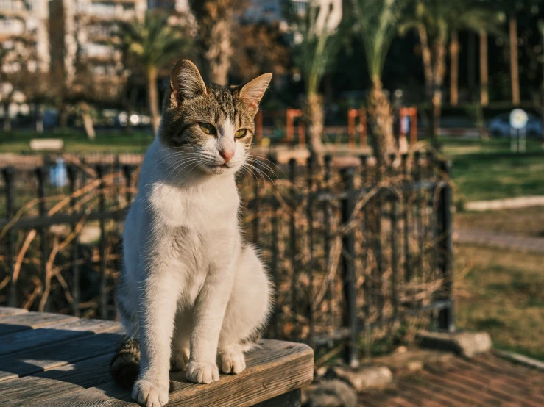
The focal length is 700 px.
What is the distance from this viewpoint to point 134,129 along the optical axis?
189ft

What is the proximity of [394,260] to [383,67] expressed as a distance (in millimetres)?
51668

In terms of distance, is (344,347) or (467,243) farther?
(467,243)

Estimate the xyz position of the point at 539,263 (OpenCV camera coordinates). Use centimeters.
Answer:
(349, 78, 911)

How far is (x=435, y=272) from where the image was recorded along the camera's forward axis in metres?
6.65

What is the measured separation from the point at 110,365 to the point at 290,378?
2.12ft

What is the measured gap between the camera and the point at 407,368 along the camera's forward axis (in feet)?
18.9

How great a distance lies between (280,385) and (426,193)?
4.88 m

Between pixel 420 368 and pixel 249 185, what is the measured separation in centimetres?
211

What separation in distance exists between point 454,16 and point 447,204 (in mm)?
30339

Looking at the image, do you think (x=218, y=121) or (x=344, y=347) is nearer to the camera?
(x=218, y=121)

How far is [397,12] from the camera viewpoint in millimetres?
16266

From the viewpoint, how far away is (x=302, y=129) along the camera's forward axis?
33.3m

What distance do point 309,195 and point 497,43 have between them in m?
52.5

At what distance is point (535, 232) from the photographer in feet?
37.0

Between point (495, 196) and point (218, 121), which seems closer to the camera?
point (218, 121)

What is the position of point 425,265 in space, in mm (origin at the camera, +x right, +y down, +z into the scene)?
(1488, 602, 6758)

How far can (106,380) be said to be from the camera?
7.54 feet

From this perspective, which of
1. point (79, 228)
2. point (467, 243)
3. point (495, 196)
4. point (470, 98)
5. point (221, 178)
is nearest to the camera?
point (221, 178)

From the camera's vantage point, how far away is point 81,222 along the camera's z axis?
15.8 ft

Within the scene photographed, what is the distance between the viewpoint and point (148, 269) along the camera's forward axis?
7.23ft

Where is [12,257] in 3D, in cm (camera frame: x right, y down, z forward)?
(-160, 33, 430)

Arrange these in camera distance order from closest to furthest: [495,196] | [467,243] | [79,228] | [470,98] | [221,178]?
[221,178]
[79,228]
[467,243]
[495,196]
[470,98]
